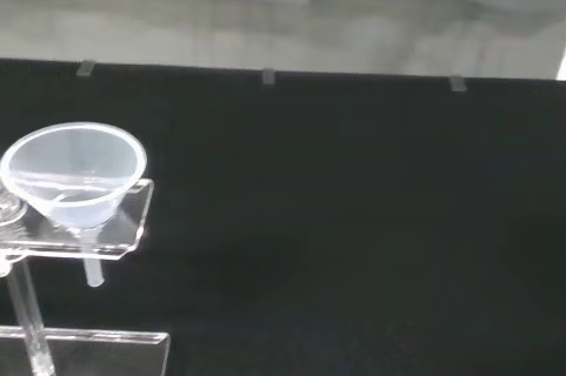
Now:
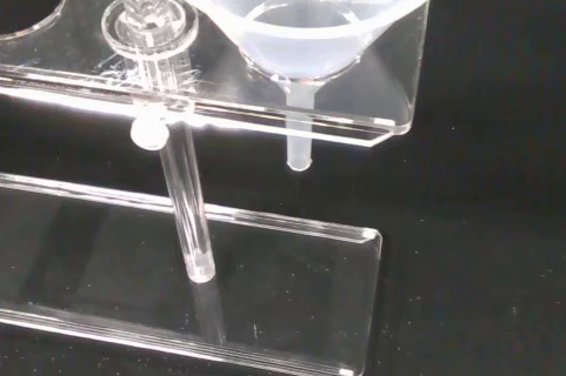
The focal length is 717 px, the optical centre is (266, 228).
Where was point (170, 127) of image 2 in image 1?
[13, 264]
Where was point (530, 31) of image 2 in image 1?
[271, 204]
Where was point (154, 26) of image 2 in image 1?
[1, 209]
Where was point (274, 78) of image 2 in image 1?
[69, 229]
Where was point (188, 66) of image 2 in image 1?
[21, 227]
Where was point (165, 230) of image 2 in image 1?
[18, 349]
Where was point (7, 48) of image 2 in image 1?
out of view
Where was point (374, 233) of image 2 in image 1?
[165, 335]
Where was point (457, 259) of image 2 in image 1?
[219, 347]
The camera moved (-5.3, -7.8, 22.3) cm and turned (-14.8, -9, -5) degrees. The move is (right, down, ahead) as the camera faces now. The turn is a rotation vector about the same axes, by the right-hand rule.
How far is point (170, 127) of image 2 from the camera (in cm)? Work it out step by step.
Same point in image 1: (13, 264)
Lens distortion: small
Corrected for the turn = (13, 264) rotated by (14.8, 9, 5) degrees = (136, 62)
Disparity in y = 62 - 127 = -65 px
Pixels from centre = 62 - 228 = -166 px
Depth = (focal length · move down - pixels from centre · move ahead) / disparity = (717 · (-7.8) - (-166) · 22.3) / (-65) = (-5592.6 - (-3701.8)) / (-65) = -1890.8 / (-65) = 29.1 cm
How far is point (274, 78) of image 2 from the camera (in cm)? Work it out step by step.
Same point in image 1: (69, 229)
Lens distortion: small
Corrected for the turn = (69, 229) rotated by (14.8, 9, 5) degrees = (190, 30)
Disparity in x = 190 - 274 = -84 px
Pixels from centre = 190 - 266 = -76 px
Depth = (focal length · move right - pixels from centre · move ahead) / disparity = (717 · (-5.3) - (-76) · 22.3) / (-84) = (-3800.1 - (-1694.8)) / (-84) = -2105.3 / (-84) = 25.1 cm
